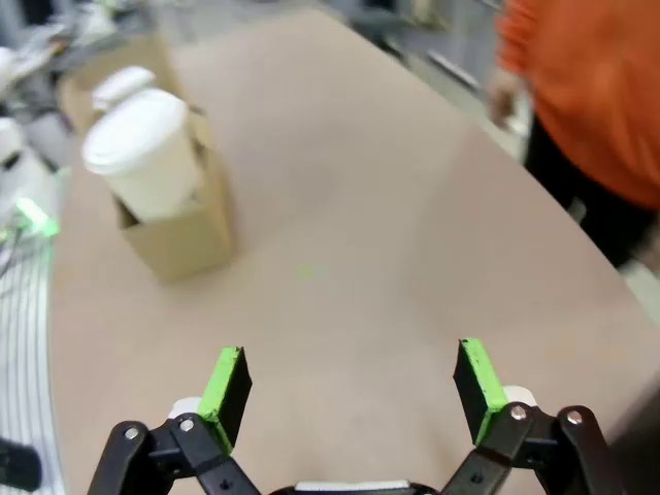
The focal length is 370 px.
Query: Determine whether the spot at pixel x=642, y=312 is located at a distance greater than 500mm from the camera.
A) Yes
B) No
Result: B
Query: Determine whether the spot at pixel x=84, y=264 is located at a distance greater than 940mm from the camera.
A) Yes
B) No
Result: B
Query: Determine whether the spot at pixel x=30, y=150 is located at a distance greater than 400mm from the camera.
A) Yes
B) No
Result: A
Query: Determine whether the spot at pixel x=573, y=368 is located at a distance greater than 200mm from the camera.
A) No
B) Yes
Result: B
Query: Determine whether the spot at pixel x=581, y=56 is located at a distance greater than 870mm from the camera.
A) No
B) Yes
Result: A
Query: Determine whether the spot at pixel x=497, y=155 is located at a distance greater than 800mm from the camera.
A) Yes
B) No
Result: B
